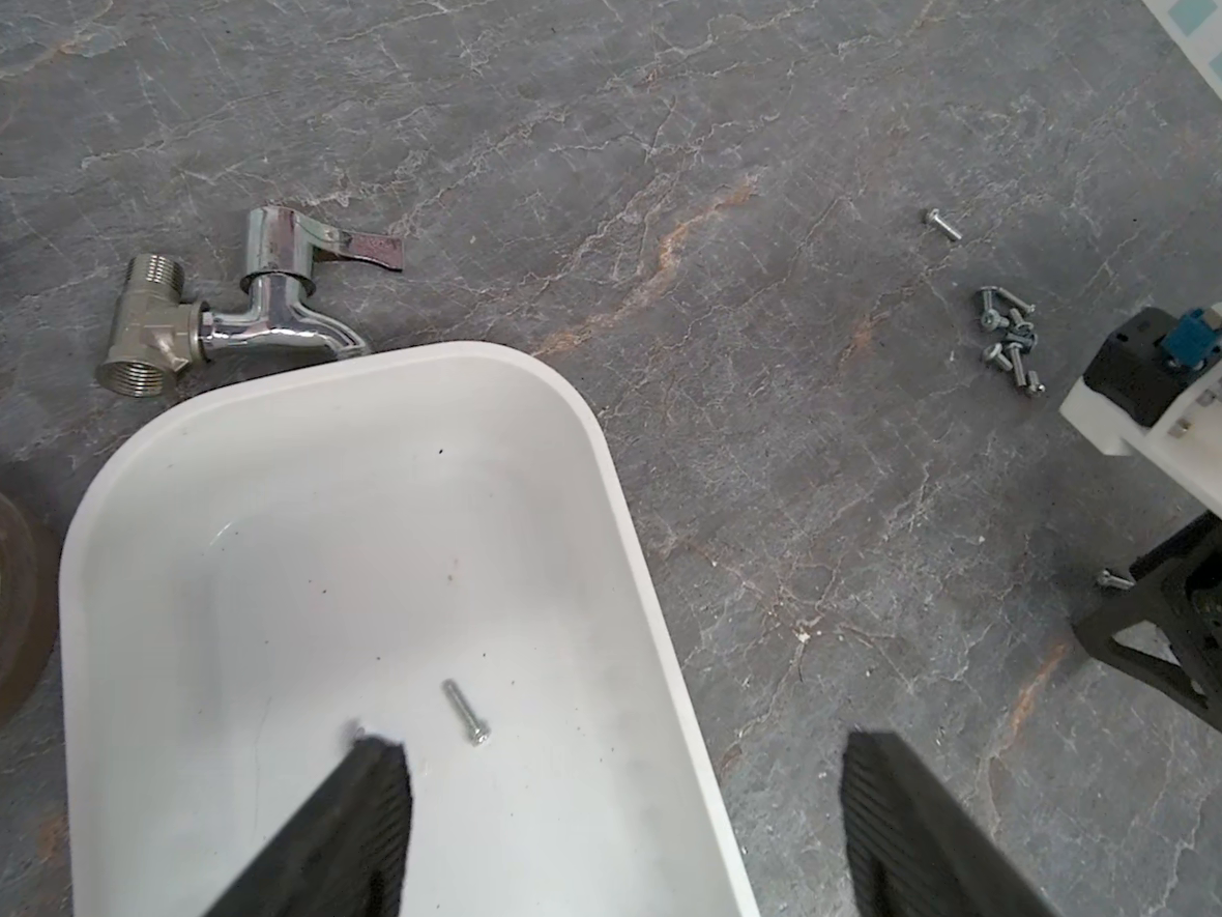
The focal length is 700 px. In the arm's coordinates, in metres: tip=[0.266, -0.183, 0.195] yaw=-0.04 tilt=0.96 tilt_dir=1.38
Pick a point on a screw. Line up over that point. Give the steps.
Screw: at (478, 732)
Going straight down, the gripper lands at: (509, 773)
Offset right in the picture ~ -0.013 m
Offset up in the picture ~ 0.013 m
Picture right, in the arm's axes = (cos(yaw), sin(yaw)) = (cos(-0.04), sin(-0.04)) = (0.999, -0.040)
Picture up, in the arm's axes = (-sin(yaw), cos(yaw)) = (0.040, 0.999)
Move = offset right * picture right + offset up * picture up = -0.013 * (0.999, -0.040) + 0.013 * (0.040, 0.999) = (-0.012, 0.014) m
Target = tip + move = (0.266, -0.183) + (-0.012, 0.014) = (0.254, -0.169) m
Length of the move = sqrt((-0.012)**2 + 0.014**2) = 0.018 m
Lined up to begin with (within 0.02 m)? 0.018 < 0.02, so yes
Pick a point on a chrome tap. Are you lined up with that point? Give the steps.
Chrome tap: at (168, 335)
Going straight down, the gripper lands at: (509, 773)
Offset right in the picture ~ -0.143 m
Offset up in the picture ~ 0.140 m
Picture right, in the arm's axes = (cos(yaw), sin(yaw)) = (cos(-0.04), sin(-0.04)) = (0.999, -0.040)
Picture up, in the arm's axes = (-sin(yaw), cos(yaw)) = (0.040, 0.999)
Move = offset right * picture right + offset up * picture up = -0.143 * (0.999, -0.040) + 0.140 * (0.040, 0.999) = (-0.137, 0.146) m
Target = tip + move = (0.266, -0.183) + (-0.137, 0.146) = (0.129, -0.037) m
Length of the move = sqrt((-0.137)**2 + 0.146**2) = 0.200 m
Lined up (within 0.02 m)? 0.200 >= 0.02, so no
